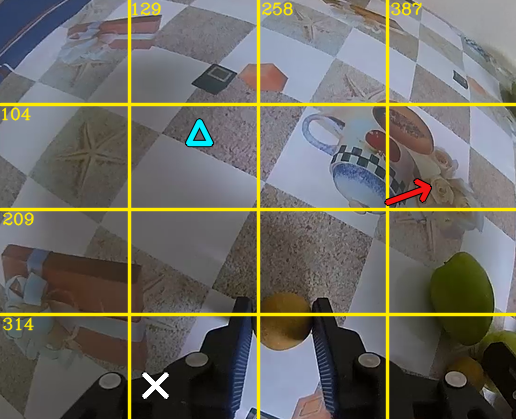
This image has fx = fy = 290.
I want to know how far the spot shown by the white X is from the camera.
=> 66 mm
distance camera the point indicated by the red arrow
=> 166 mm
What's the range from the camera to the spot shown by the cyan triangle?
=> 158 mm
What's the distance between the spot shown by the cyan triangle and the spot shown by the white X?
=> 130 mm
